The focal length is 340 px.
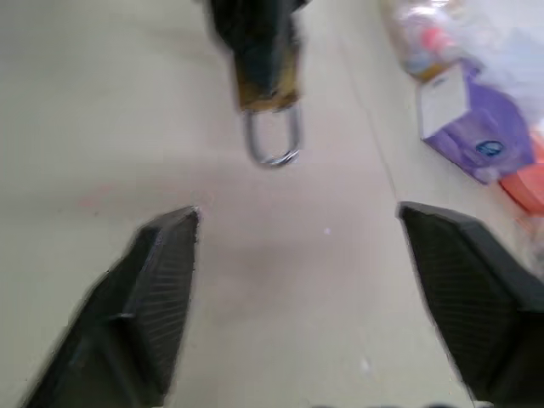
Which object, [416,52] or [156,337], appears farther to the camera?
[416,52]

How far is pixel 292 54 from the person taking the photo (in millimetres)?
121

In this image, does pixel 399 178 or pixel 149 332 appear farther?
pixel 399 178

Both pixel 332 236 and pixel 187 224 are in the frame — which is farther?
pixel 332 236

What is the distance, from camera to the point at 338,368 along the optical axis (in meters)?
0.186

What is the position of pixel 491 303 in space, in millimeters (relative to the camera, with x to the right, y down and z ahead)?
(41, 19, 61)

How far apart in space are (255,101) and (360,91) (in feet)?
0.813

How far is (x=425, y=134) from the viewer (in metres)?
0.347

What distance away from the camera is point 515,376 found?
0.198ft

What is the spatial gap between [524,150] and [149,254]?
15.70 inches

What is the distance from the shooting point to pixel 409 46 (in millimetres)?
377

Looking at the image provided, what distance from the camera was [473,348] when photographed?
68mm

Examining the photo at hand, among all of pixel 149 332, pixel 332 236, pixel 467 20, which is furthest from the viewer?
pixel 467 20

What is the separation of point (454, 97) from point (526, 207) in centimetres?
18.1

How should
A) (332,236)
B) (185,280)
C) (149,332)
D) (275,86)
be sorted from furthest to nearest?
(332,236), (275,86), (185,280), (149,332)

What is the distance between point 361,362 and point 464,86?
28.3 centimetres

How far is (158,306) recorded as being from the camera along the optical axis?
0.217ft

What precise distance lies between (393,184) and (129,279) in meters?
0.265

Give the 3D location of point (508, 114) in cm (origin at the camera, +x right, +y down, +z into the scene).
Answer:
(24.2, -8.9, 33.5)

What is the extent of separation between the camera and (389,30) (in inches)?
15.78

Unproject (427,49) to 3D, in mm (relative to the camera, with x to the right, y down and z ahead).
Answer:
(174, -168, 366)

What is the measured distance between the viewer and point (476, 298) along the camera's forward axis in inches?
2.58

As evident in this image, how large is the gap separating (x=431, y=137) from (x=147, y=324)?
35.1 cm
